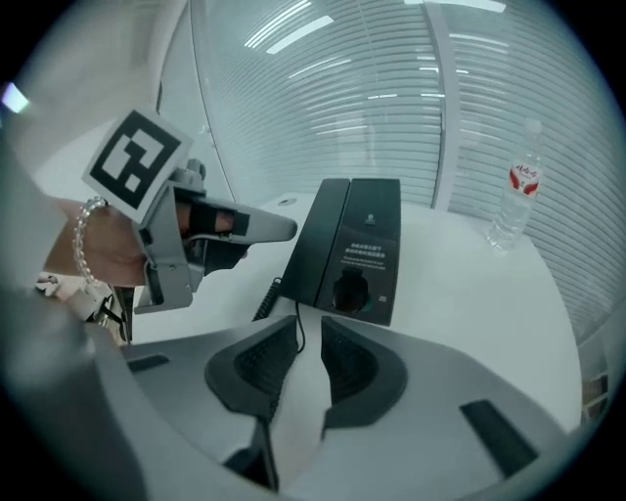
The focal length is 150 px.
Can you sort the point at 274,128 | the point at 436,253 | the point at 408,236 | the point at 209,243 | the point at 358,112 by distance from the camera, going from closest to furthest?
the point at 209,243
the point at 436,253
the point at 408,236
the point at 358,112
the point at 274,128

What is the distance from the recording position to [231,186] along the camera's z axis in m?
0.869

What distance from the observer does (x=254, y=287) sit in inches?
8.90

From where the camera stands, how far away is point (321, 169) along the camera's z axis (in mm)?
475

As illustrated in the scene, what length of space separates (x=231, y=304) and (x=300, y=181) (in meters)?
0.499

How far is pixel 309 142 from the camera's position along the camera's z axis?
434mm

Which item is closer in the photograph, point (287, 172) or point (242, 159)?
point (287, 172)

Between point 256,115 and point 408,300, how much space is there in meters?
0.753

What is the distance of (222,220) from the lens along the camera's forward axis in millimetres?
109

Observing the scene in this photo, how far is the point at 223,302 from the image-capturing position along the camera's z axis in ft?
0.700

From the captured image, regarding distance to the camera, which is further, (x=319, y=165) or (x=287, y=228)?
(x=319, y=165)

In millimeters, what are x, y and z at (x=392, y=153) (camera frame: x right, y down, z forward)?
(207, -248, 324)

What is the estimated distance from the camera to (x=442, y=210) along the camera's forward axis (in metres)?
0.280

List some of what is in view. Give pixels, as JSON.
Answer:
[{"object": "thin cord", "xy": [301, 335]}]

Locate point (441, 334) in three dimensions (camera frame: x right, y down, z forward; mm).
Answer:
(137, 93, 115)

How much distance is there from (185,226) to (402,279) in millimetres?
246

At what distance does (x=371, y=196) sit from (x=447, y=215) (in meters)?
0.238

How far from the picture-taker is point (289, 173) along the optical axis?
56.1 centimetres
